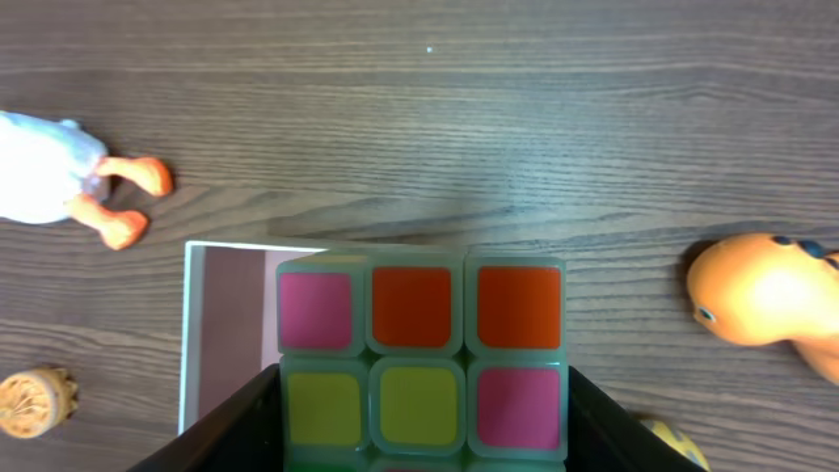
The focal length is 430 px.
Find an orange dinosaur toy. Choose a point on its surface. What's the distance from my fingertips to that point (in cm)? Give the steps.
Where the fingertips would meet: at (414, 390), depth ≈ 9.5 cm
Orange dinosaur toy: at (764, 275), depth ≈ 22.8 cm
Ahead = object depth - fingertip depth = 22.8 - 9.5 = 13.3 cm
Right of the fingertips ≈ 18.9 cm
Down from the fingertips ≈ -1.2 cm
Total distance = √(ahead² + right² + down²) = √(13.3² + 18.9² + (-1.2)²) = 23.1 cm
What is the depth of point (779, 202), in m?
0.280
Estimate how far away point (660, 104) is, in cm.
28.9
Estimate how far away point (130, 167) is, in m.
0.310
